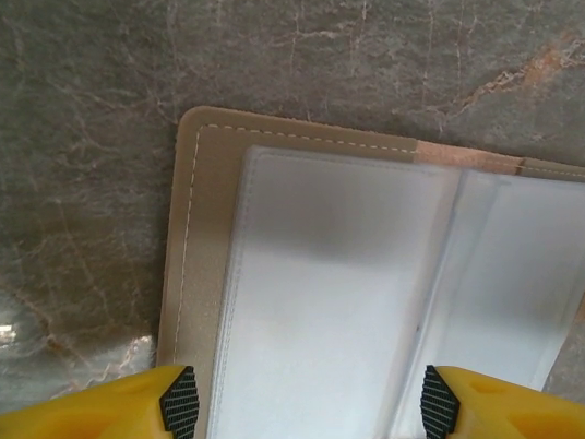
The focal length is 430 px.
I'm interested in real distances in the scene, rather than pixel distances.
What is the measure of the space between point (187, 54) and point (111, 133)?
0.022 m

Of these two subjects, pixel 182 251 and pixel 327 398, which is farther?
pixel 327 398

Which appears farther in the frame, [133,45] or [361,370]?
[361,370]

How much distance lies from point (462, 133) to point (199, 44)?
75mm

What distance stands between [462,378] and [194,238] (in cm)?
6.4

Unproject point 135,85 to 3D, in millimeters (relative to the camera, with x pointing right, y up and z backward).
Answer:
(-31, 26, -85)

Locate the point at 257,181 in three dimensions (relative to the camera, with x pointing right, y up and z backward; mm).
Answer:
(-8, 9, -101)

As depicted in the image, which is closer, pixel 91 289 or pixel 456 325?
pixel 91 289

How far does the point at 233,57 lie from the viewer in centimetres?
9.0

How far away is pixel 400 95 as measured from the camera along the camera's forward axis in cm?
10.9

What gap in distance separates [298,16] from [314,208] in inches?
1.74

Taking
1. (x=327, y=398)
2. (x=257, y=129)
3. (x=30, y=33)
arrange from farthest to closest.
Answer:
(x=327, y=398) → (x=257, y=129) → (x=30, y=33)

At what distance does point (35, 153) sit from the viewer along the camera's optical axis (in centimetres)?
8.2

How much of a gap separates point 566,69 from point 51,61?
13.7 centimetres

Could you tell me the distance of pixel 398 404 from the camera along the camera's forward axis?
0.449 ft

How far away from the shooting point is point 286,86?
0.097 metres

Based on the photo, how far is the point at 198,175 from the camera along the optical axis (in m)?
0.096

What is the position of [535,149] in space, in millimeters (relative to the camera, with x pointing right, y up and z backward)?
(77, 22, -134)

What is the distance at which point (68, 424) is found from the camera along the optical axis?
7.0cm

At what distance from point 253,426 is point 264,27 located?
0.104 metres

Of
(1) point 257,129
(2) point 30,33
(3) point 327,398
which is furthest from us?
(3) point 327,398

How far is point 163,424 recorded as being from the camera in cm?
7.5

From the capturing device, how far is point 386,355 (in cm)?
12.9
